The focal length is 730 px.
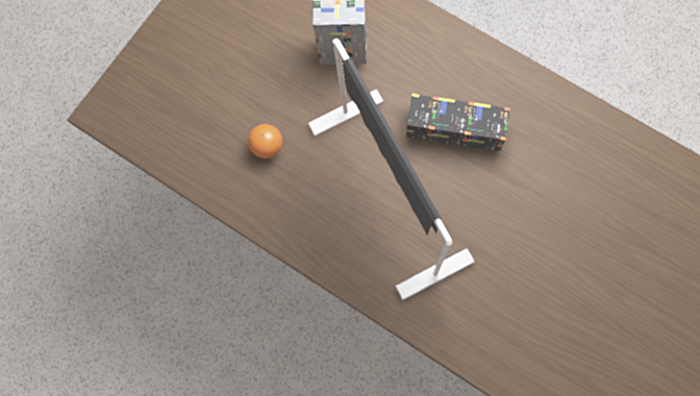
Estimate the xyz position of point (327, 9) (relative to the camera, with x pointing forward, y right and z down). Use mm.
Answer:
(1406, -43, -359)

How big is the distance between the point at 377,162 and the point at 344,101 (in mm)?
144

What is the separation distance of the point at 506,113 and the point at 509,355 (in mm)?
474

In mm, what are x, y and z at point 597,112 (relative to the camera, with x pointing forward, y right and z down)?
(1512, 514, -179)

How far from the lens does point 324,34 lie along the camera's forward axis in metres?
1.438

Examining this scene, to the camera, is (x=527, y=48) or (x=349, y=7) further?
(x=527, y=48)

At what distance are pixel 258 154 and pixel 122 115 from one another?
0.318m

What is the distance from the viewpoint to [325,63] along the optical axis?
155.9 cm

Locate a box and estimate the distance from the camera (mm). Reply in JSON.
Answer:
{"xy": [341, 26], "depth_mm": 1405}

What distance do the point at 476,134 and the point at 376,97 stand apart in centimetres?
23.1

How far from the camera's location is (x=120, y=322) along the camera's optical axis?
232.2 cm

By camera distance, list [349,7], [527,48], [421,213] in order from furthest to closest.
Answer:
[527,48] → [349,7] → [421,213]

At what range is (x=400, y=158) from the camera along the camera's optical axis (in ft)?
3.803

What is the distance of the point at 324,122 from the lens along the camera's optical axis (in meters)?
1.520

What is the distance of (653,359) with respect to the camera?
137.8 cm

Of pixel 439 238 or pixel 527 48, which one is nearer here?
pixel 439 238

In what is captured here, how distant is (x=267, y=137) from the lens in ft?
4.803

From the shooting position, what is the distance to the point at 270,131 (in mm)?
1470
